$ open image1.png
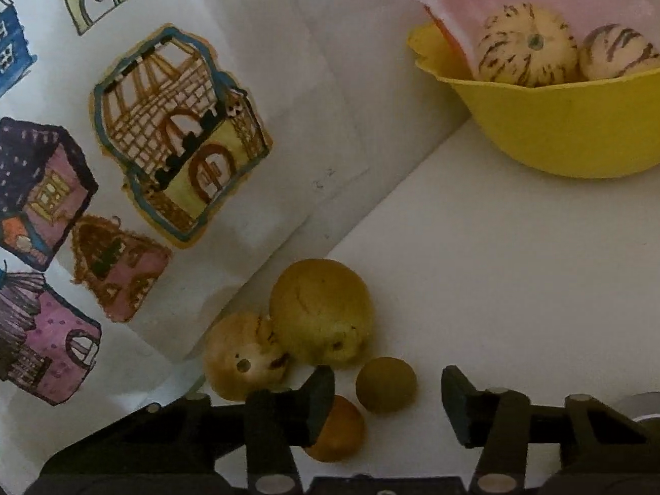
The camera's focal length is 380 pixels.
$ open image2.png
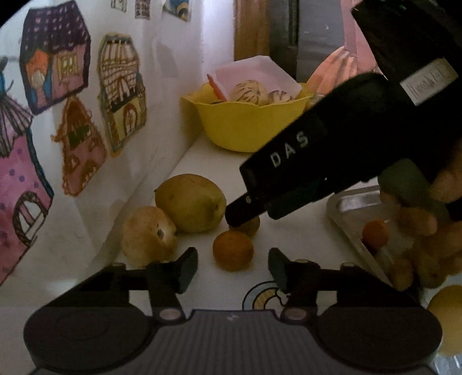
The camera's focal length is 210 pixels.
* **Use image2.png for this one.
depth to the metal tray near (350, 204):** 22.9 cm
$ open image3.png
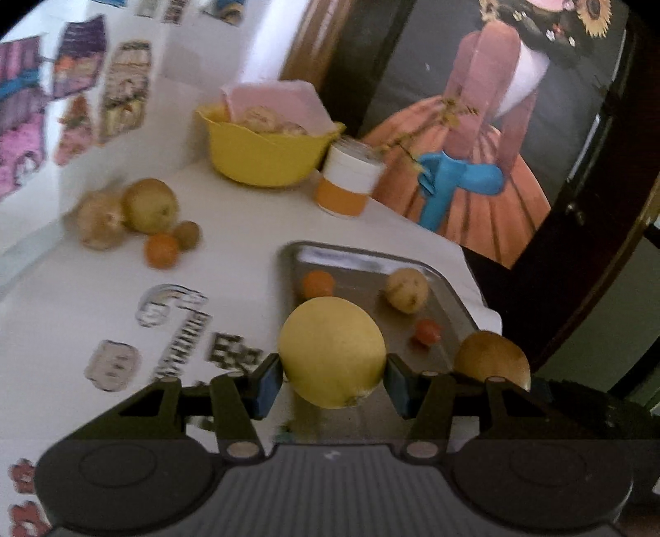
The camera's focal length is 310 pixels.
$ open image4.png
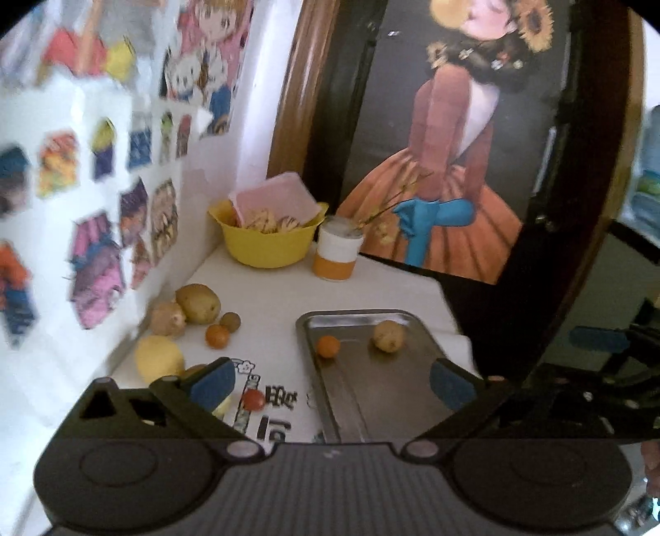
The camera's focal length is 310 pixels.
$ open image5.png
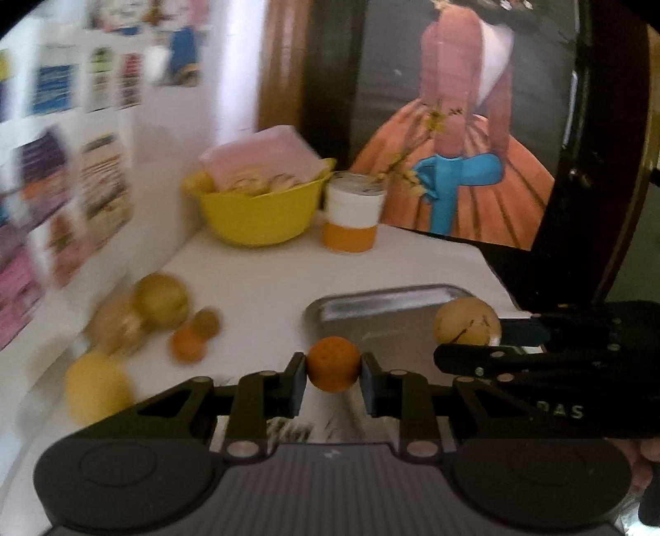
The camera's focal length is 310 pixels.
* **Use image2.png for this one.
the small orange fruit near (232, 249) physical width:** 3.2 cm
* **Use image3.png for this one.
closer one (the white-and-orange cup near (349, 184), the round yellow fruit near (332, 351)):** The round yellow fruit
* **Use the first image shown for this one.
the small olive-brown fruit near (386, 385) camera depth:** 16.7 cm
